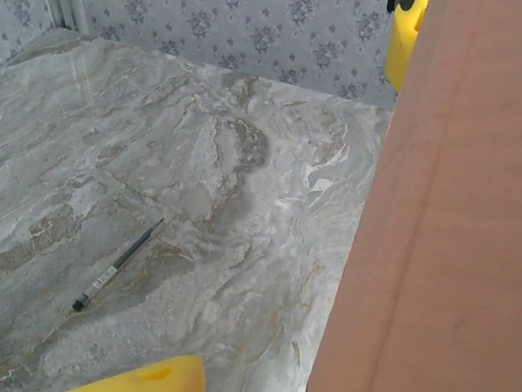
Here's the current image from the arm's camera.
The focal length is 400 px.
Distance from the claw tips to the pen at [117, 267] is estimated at 35 centimetres.
